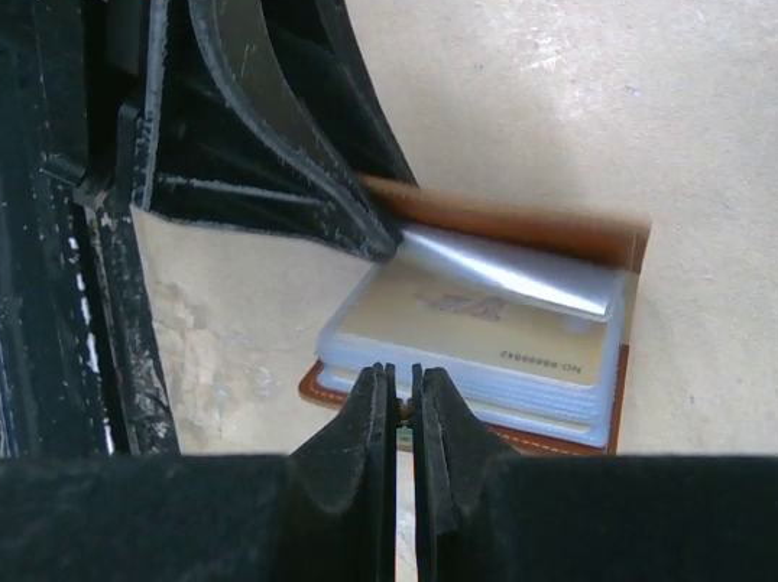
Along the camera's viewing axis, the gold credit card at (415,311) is 20.8 centimetres out.
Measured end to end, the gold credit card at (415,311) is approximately 8.1 centimetres.
